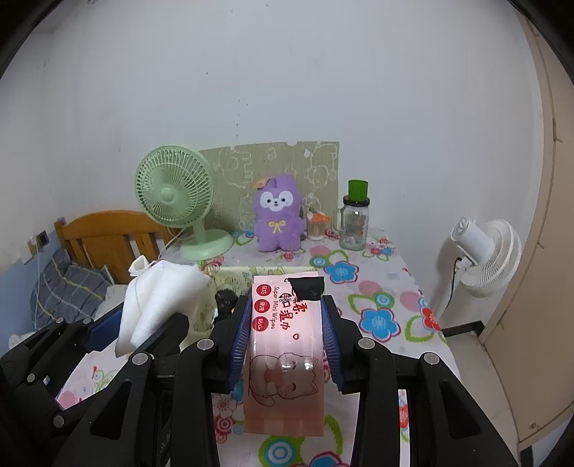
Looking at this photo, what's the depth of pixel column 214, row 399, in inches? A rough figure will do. Roughly 10 inches.
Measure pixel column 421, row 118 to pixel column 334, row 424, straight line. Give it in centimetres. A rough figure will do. Roughly 79 centimetres.
